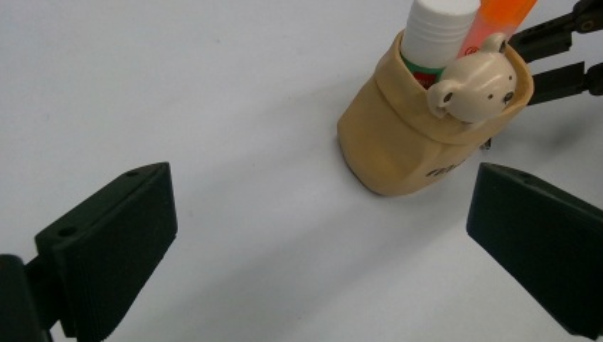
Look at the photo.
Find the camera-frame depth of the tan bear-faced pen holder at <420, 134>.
14.8 cm

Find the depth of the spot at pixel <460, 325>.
16.8 cm

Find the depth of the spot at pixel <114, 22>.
22.3 cm

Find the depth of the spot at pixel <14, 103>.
17.9 cm

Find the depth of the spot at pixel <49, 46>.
20.2 cm

